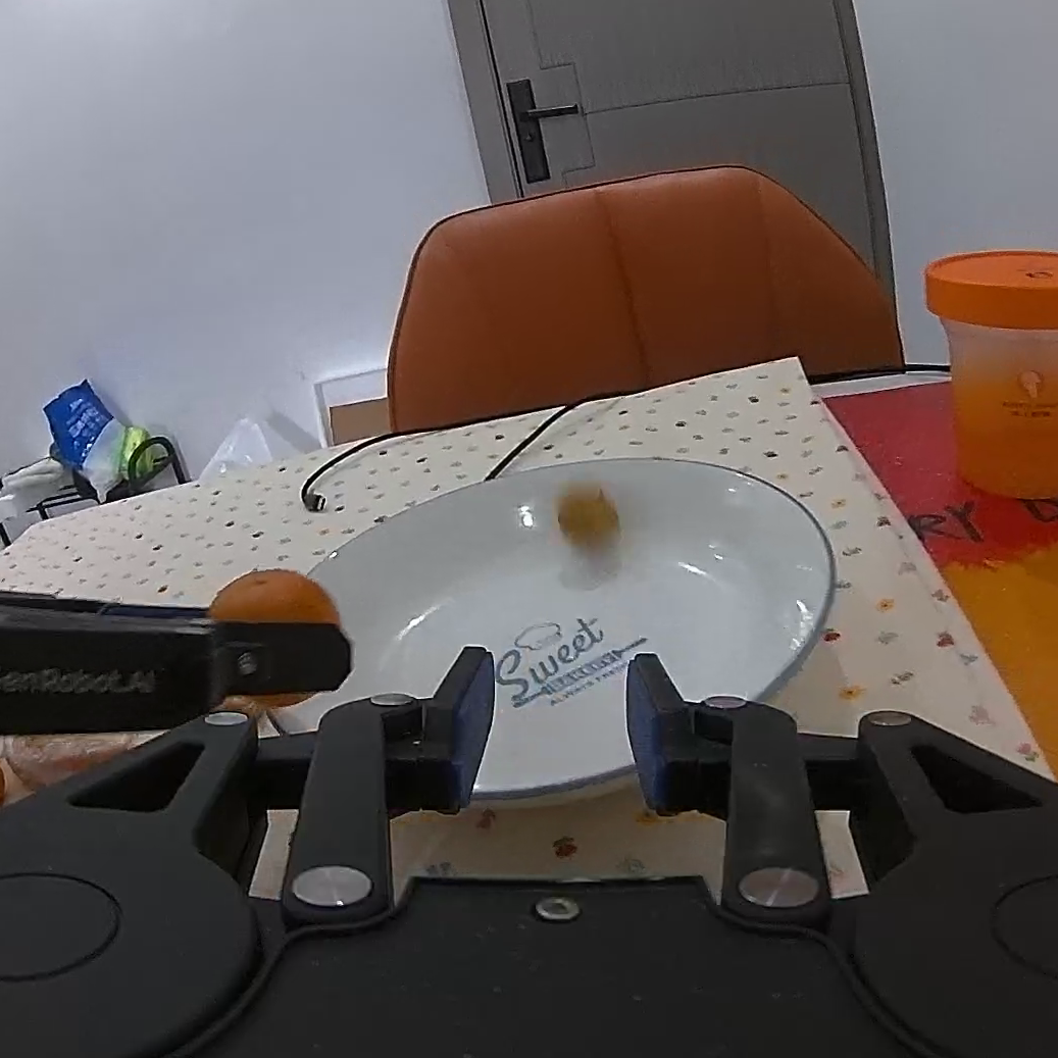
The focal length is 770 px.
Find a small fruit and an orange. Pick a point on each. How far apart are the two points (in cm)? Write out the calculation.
Small fruit: at (588, 518), depth ≈ 33.7 cm
Orange: at (271, 598), depth ≈ 19.8 cm
Offset across the image ≈ 9.3 cm
Depth offset = 33.7 - 19.8 = 13.9 cm
Total distance = sqrt(offset across the image^2 + depth offset^2) = sqrt(9.3^2 + 13.9^2) = 16.7 cm
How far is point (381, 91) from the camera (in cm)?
153.5
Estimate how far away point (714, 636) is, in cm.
26.5
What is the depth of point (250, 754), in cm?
8.3
